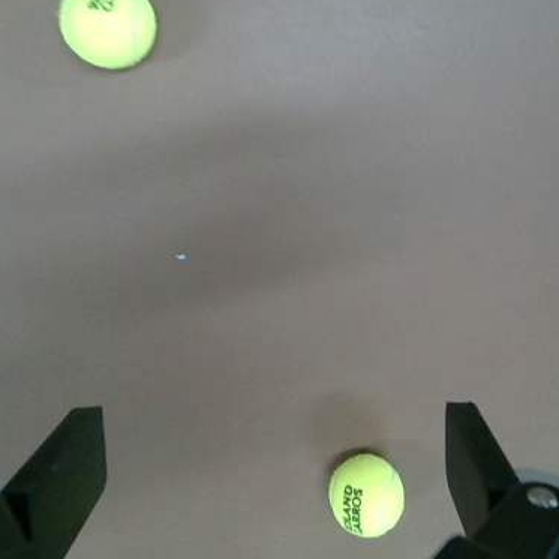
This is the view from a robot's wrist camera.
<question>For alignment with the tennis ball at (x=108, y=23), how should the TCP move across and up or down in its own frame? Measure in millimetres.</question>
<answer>The gripper should go 133 millimetres to the left and 157 millimetres up.</answer>
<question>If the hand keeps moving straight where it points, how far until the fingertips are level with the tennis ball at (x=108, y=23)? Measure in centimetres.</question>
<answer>It's 26.9 centimetres.</answer>
